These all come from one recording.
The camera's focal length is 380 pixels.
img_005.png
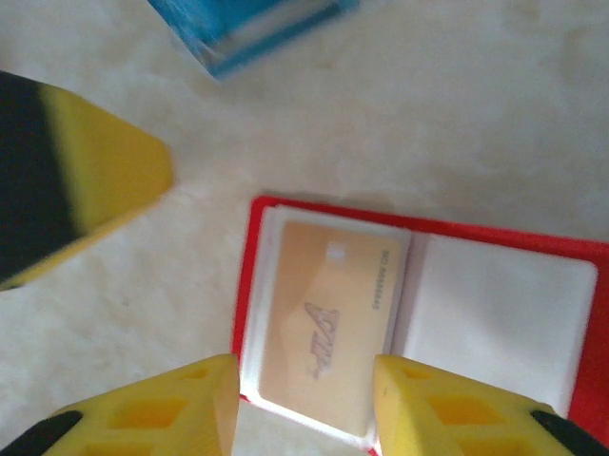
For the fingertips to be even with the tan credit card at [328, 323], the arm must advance 6.6 centimeters.
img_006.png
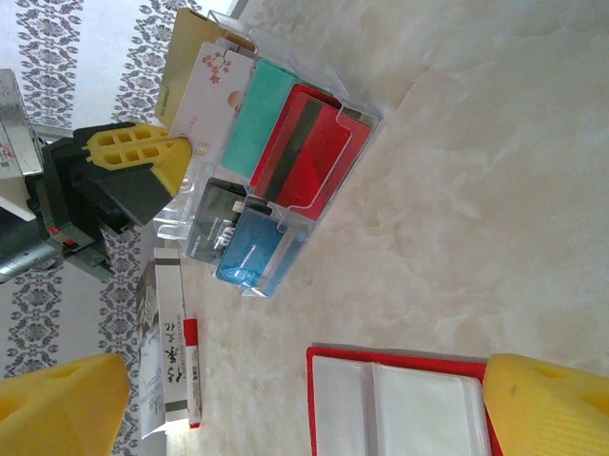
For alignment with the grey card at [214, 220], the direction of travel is left.
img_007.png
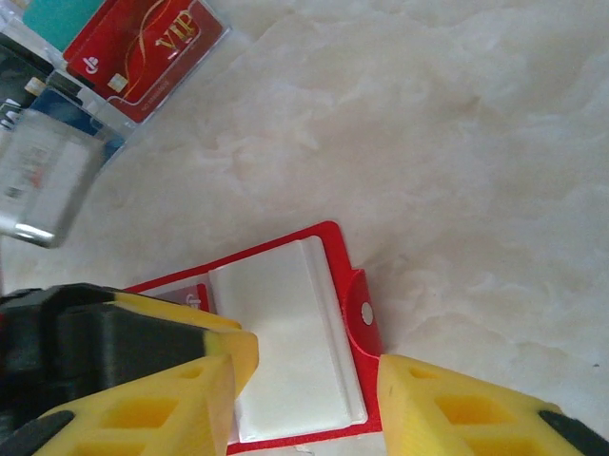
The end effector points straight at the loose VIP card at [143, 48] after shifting 10.4 centimeters to the left and 7.5 centimeters up.
